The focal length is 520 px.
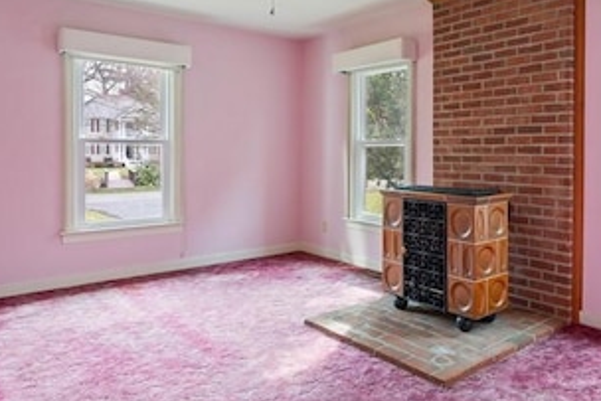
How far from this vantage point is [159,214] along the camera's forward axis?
16.6 ft

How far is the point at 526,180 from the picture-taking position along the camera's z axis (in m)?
3.25

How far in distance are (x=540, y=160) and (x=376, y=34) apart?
2.05 m

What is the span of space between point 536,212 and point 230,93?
10.4 feet

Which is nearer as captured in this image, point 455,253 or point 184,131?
point 455,253

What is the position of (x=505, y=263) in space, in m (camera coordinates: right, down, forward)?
(1.29, 0.39, 3.11)

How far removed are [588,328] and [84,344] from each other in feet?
9.66

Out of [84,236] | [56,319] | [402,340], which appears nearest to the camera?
[402,340]

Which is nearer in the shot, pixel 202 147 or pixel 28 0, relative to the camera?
pixel 28 0

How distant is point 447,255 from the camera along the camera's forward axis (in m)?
3.08

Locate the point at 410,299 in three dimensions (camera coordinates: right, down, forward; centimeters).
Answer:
(75, 64, 340)

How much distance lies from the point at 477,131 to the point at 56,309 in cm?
318

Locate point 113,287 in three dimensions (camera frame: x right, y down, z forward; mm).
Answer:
(-1407, 658, 4580)

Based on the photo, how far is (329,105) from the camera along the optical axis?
521cm

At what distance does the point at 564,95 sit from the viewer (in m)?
2.96

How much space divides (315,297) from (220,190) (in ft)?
5.73

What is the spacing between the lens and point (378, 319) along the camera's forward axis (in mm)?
3315

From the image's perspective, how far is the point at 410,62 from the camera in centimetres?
417

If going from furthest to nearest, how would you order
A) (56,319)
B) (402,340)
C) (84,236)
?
1. (84,236)
2. (56,319)
3. (402,340)

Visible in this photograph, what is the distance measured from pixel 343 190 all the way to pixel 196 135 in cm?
145

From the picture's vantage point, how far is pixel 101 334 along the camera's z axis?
3471 millimetres

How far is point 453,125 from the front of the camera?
3.78 m

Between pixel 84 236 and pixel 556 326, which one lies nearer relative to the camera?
pixel 556 326
